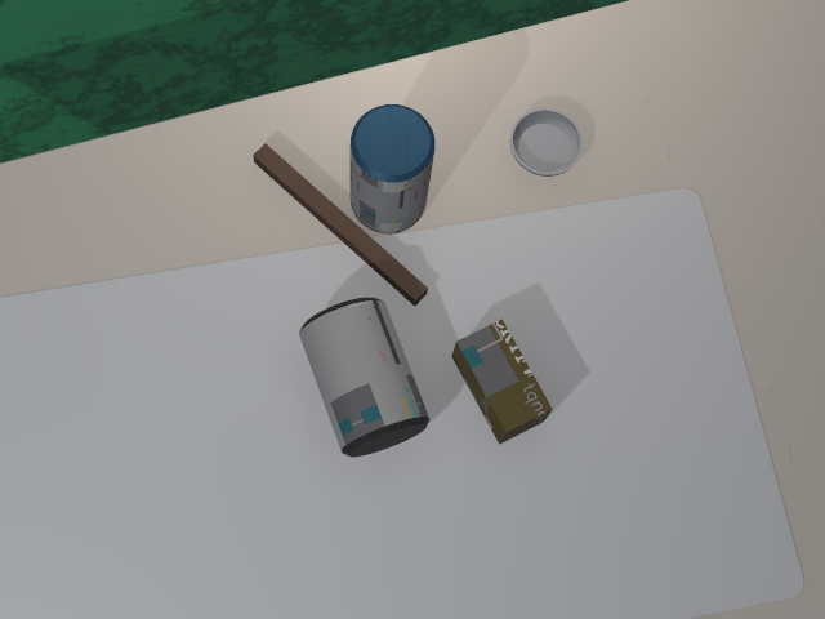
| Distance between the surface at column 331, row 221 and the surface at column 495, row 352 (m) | 0.18 |
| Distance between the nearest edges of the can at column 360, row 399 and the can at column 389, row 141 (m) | 0.07 |
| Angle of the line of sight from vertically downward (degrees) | 17 |
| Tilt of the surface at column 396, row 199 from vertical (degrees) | 0 |
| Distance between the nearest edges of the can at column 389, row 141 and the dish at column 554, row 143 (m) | 0.08 |
